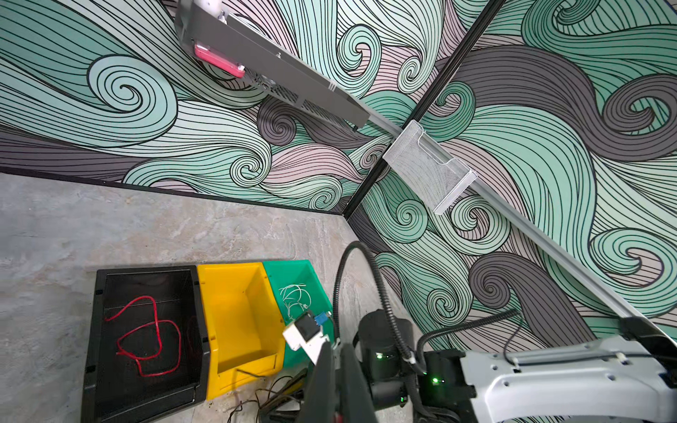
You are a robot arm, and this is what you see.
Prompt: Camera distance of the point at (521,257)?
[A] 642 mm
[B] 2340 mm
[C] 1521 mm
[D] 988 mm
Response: [A]

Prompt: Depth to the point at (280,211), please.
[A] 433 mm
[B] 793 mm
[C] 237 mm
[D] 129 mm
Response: [B]

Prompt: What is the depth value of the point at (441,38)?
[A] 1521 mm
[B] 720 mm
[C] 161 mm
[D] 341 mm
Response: [B]

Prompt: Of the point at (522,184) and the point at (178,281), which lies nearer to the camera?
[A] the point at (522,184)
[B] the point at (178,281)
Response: [B]

